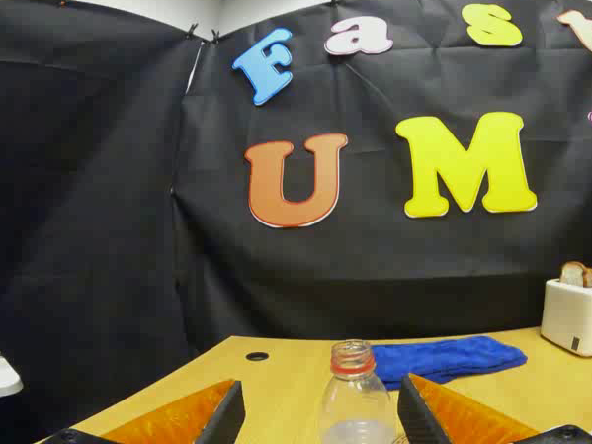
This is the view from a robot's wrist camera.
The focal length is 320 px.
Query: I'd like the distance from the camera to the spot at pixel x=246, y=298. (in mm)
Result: about 815 mm
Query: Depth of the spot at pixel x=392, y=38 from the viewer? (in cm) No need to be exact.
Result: about 78 cm
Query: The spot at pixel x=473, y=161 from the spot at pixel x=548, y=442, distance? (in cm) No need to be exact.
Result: about 75 cm
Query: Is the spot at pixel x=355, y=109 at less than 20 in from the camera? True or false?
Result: false
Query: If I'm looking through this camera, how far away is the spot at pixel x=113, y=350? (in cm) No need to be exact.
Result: about 64 cm
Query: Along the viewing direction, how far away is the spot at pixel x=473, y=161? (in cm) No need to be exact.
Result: about 66 cm
